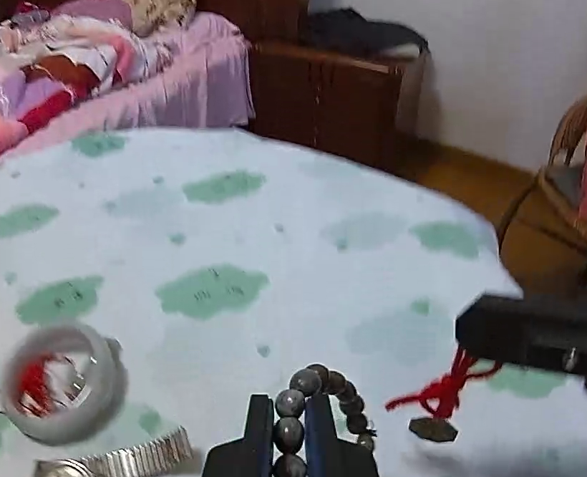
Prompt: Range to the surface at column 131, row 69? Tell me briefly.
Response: Looks like 1.092 metres.

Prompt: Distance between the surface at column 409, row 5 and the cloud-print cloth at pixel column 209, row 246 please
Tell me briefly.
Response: My estimate is 1.535 metres.

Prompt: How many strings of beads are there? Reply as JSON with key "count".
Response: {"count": 1}

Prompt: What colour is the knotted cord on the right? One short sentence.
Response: The knotted cord is red.

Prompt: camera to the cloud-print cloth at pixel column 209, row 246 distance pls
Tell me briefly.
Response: It's 0.317 metres away.

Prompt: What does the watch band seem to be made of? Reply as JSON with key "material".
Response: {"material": "metal"}

